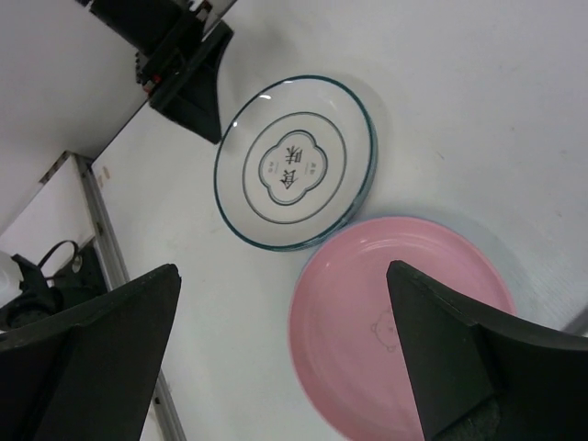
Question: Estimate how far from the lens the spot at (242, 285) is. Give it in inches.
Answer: 17.0 in

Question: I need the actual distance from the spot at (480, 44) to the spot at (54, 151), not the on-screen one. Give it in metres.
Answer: 0.710 m

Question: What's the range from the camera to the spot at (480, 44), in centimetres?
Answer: 35.0 cm

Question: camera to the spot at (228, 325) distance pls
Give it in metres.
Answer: 0.430 m

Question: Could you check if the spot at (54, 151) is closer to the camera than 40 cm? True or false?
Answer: False

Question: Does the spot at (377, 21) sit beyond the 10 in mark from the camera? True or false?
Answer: True

